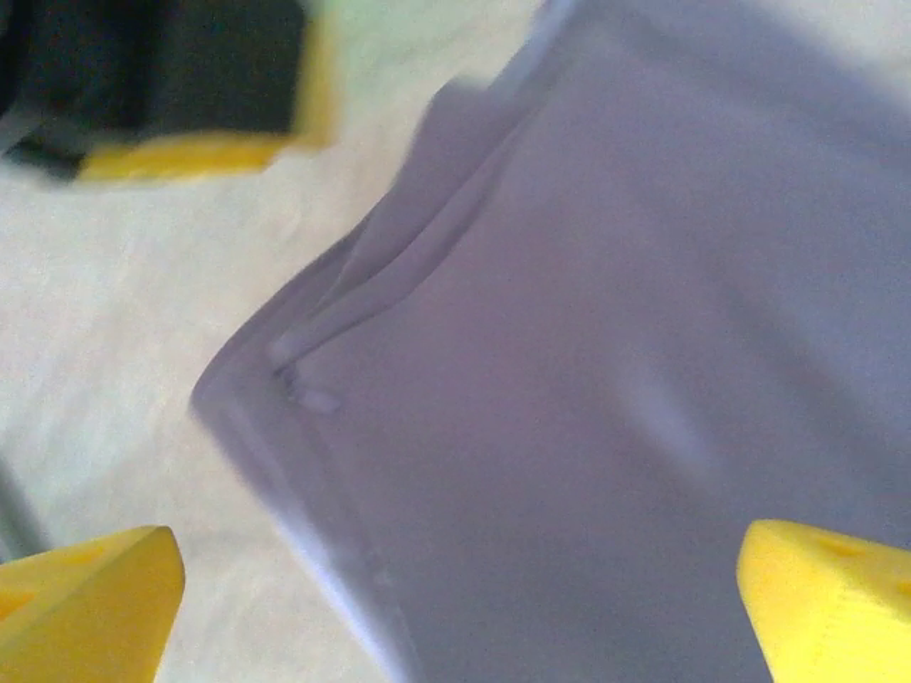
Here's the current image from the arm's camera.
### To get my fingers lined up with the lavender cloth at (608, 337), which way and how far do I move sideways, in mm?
That's 53 mm right.

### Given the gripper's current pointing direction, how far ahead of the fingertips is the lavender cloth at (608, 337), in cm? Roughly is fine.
11 cm or so.

